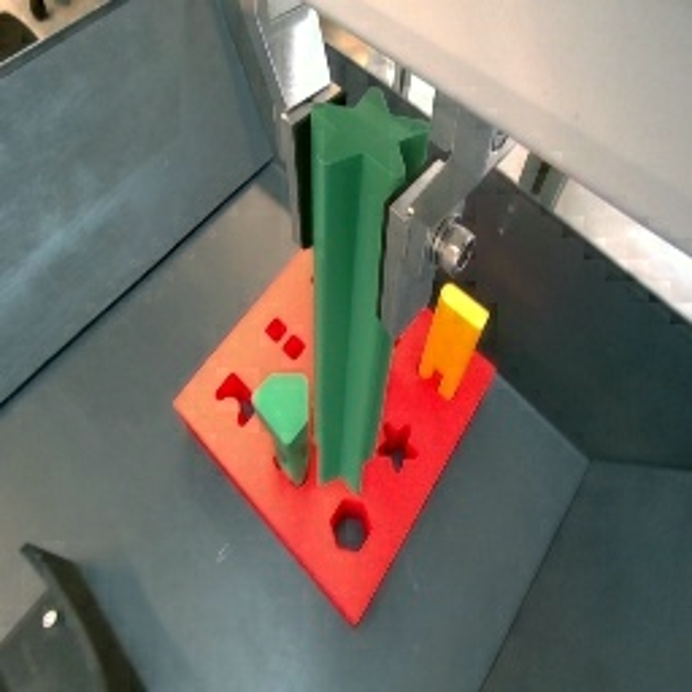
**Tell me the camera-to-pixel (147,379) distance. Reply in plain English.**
The distance from the camera to pixel (147,379) is 47.4 cm.

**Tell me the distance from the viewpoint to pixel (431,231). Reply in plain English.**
Pixel (431,231) lies at roughly 11.1 cm from the camera.

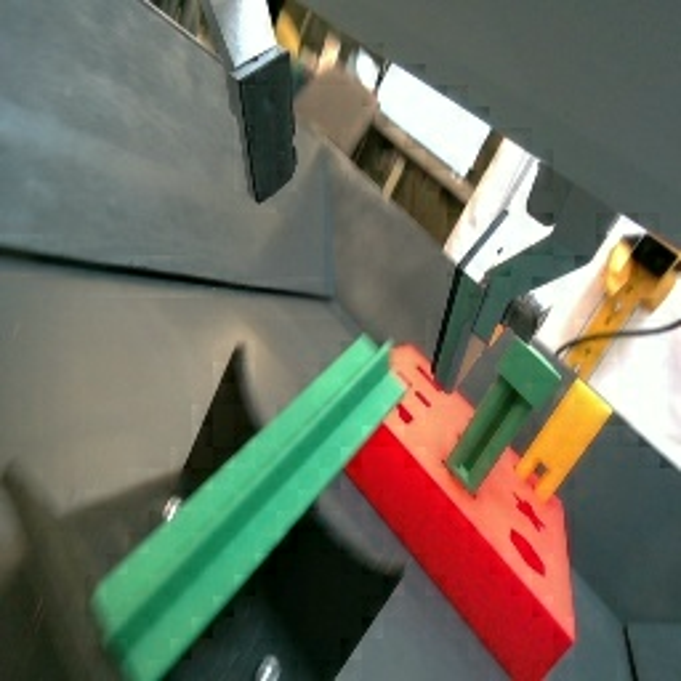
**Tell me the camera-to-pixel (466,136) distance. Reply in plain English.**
The distance from the camera to pixel (466,136) is 177.3 cm.

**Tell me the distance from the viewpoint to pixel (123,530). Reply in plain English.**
Pixel (123,530) lies at roughly 19.4 cm from the camera.

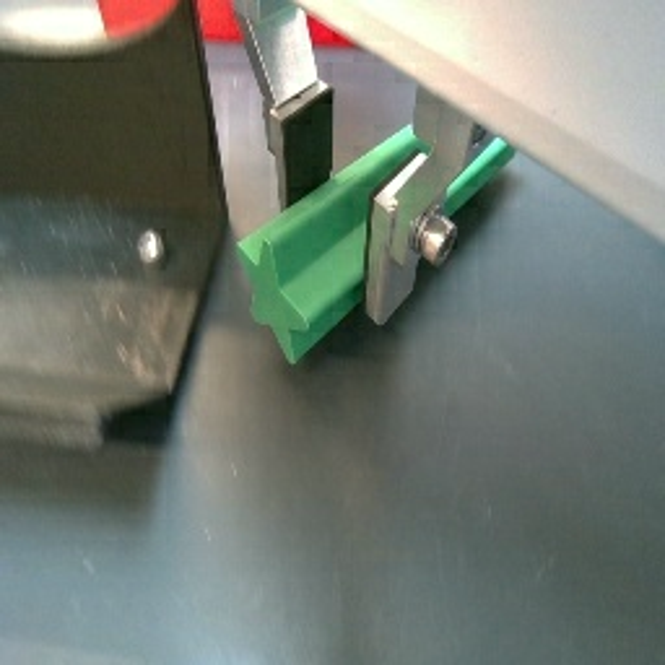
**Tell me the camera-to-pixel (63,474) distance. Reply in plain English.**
The distance from the camera to pixel (63,474) is 12.7 cm.

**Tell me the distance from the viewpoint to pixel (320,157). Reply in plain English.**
Pixel (320,157) lies at roughly 15.0 cm from the camera.

